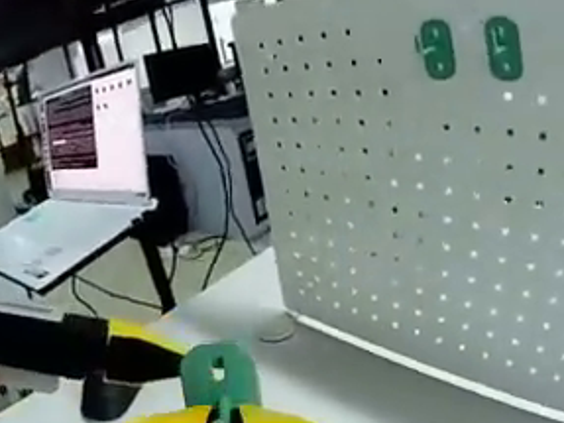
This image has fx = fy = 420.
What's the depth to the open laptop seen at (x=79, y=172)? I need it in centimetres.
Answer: Estimated at 74.6 centimetres.
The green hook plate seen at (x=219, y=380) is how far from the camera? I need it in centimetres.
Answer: 12.0 centimetres, roughly.
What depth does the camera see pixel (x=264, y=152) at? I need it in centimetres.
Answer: 45.1 centimetres, roughly.
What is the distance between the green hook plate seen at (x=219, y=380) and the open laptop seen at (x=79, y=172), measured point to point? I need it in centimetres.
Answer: About 74.2 centimetres.
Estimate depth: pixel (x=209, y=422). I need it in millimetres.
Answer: 96 millimetres or so.
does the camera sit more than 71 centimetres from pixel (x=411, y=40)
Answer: No.
